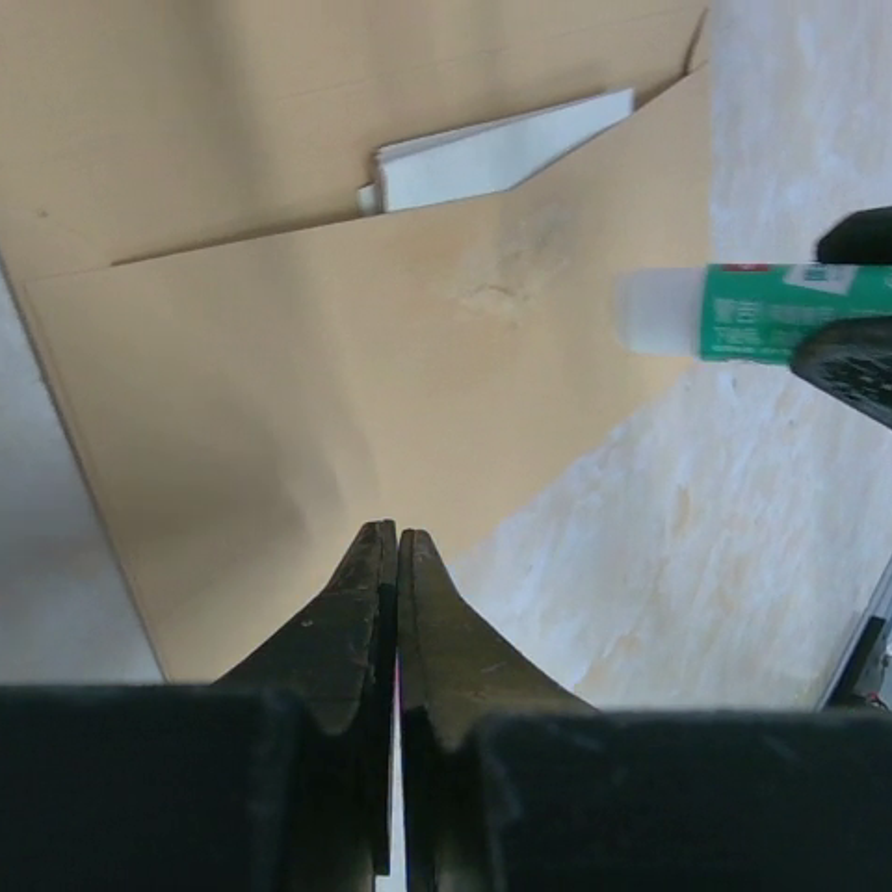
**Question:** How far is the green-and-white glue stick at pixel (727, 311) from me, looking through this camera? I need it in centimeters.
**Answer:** 15cm

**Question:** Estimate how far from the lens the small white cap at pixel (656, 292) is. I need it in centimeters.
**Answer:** 16cm

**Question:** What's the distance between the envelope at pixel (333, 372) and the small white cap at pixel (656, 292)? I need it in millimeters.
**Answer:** 66mm

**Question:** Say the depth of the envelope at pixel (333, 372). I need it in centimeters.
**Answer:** 16cm

